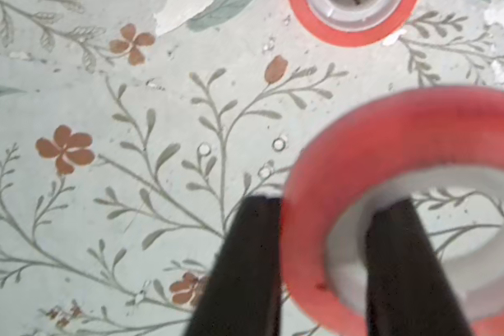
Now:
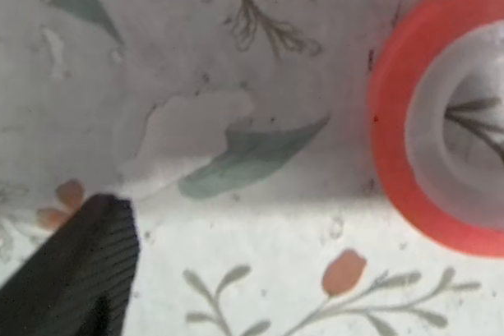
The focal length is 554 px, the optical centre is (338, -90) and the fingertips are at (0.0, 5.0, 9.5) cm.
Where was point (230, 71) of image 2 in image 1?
out of view
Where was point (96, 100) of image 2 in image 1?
out of view
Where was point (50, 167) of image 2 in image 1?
[117, 16]
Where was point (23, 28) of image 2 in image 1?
out of view
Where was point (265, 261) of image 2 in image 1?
[233, 65]
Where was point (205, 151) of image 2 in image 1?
[201, 4]
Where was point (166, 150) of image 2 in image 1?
[180, 4]
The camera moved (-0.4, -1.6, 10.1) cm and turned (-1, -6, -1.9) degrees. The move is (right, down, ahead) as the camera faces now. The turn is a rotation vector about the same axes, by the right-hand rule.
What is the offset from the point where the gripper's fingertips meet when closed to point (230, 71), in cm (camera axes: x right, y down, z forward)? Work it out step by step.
Match in image 1: out of view, so can't triangulate
Estimated depth: about 10.0 cm
Right of the camera: about -1.9 cm
Down from the camera: about 2.7 cm
From the fingertips = (right, down, depth) - fingertips = (-1.9, 2.7, 10.0) - (0.0, 5.0, 9.5) = (-1.9, -2.3, 0.5) cm
Would the fingertips close on that exact spot? no
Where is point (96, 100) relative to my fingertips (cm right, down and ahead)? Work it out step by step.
Match in image 1: out of view, so can't triangulate
Estimated depth: about 10.1 cm
Right of the camera: about -4.4 cm
Down from the camera: about 3.3 cm
From the fingertips = (right, down, depth) - fingertips = (-4.4, 3.3, 10.1) - (0.0, 5.0, 9.5) = (-4.4, -1.7, 0.6) cm
Would the fingertips close on that exact spot? maybe
